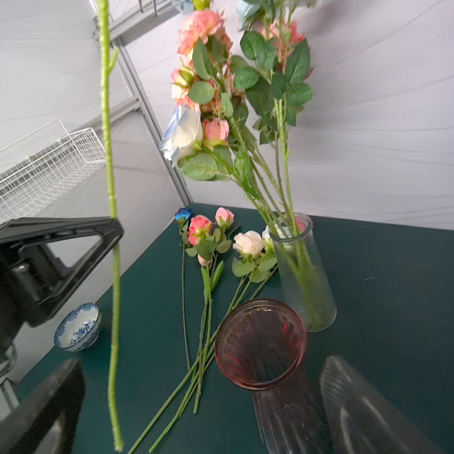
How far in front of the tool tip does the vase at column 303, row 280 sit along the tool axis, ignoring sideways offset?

31.6 cm

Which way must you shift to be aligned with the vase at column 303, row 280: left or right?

right

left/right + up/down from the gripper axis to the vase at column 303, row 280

17.6 cm to the right, 21.1 cm down

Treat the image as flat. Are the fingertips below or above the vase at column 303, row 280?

below

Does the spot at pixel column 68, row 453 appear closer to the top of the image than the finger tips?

no

